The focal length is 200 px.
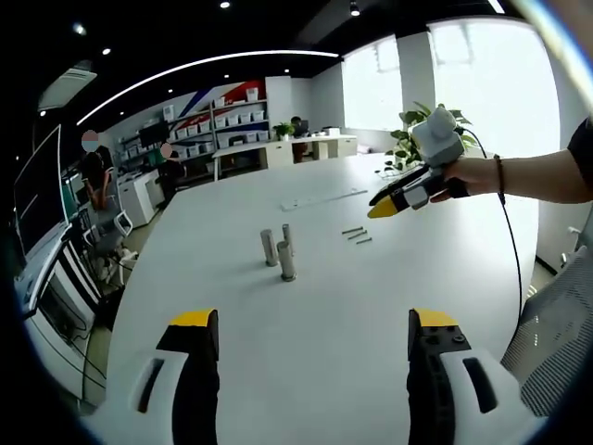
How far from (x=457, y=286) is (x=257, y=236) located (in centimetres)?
41.3

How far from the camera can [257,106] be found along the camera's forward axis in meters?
4.367

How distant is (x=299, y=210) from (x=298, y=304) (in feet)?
1.026

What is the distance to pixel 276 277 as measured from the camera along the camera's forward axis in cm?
31.3

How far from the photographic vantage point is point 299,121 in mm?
3444

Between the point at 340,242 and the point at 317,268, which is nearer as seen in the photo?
the point at 317,268

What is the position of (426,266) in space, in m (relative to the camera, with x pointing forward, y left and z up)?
(0.296, -0.209, -0.072)

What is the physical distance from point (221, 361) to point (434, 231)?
0.474 metres

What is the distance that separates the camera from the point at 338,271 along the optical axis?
317mm

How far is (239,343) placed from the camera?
0.672ft

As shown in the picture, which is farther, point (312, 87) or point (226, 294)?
point (312, 87)

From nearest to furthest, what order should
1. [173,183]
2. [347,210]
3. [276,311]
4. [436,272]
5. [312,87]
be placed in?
1. [276,311]
2. [436,272]
3. [347,210]
4. [173,183]
5. [312,87]

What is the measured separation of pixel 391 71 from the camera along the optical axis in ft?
7.779

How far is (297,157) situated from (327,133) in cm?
77.1

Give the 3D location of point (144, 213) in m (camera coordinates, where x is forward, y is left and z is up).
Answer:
(2.371, 2.676, 0.193)

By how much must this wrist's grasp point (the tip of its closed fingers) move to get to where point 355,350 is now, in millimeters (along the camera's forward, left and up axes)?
(73, -51, -86)

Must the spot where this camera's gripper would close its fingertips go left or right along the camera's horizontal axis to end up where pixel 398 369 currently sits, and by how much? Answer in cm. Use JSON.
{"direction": "right", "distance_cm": 9.7}

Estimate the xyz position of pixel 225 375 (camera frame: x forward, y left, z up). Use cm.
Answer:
(16.2, 9.5, -17.3)

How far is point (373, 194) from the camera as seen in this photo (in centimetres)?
61.1

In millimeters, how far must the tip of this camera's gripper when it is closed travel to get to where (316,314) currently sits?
142

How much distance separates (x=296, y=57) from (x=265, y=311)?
5442 mm

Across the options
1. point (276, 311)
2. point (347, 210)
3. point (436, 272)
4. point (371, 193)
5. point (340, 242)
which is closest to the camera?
point (276, 311)

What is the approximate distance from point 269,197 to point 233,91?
17.195ft

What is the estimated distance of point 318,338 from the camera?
210mm

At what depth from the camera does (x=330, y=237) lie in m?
0.407

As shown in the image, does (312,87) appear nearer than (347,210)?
No

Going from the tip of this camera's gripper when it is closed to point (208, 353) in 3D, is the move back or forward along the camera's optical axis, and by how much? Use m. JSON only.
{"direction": "back", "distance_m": 0.051}
